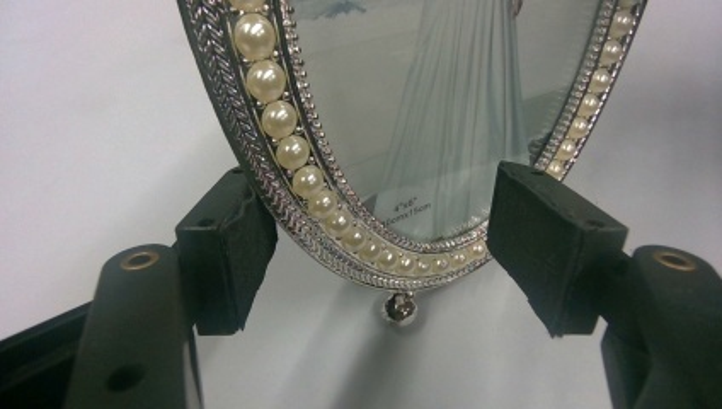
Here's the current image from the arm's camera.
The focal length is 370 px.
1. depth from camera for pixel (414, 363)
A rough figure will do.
0.13 m.
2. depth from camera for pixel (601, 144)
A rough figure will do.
0.19 m.
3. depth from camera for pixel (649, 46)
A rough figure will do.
0.24 m.
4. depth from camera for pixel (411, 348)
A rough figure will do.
0.13 m.
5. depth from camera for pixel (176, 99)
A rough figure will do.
0.19 m.
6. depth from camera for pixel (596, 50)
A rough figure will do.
0.13 m.
